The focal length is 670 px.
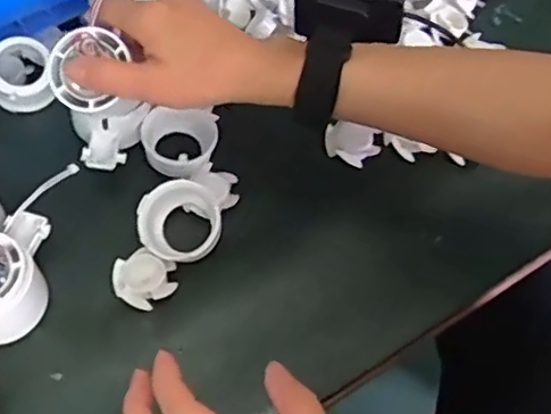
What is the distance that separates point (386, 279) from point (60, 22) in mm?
334

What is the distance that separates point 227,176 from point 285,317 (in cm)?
11.1

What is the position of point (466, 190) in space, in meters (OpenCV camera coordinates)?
(0.140, -0.012, 0.496)

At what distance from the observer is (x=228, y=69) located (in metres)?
0.408

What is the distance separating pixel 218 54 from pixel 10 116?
8.05 inches

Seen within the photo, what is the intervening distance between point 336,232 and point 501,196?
124 millimetres

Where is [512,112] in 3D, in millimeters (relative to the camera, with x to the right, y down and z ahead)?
(136, -54, 387)

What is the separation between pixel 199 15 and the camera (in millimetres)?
415

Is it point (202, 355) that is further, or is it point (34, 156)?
point (34, 156)

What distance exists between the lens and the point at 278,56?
407 millimetres

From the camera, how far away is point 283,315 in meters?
0.444

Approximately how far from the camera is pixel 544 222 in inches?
19.11

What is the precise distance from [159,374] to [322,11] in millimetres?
241

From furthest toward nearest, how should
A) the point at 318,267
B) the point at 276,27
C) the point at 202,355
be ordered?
1. the point at 276,27
2. the point at 318,267
3. the point at 202,355

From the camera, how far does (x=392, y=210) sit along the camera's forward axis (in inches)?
19.49

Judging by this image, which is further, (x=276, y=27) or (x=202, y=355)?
(x=276, y=27)

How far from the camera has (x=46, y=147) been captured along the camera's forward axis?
495mm

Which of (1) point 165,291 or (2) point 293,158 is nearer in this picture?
(1) point 165,291

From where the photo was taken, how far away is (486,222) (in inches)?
19.31

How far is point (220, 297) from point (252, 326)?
0.095 feet

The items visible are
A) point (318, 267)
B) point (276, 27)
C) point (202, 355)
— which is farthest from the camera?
point (276, 27)

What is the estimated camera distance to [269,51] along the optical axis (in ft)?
1.339

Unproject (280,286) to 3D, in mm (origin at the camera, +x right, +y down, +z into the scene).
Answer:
(3, 54, 457)
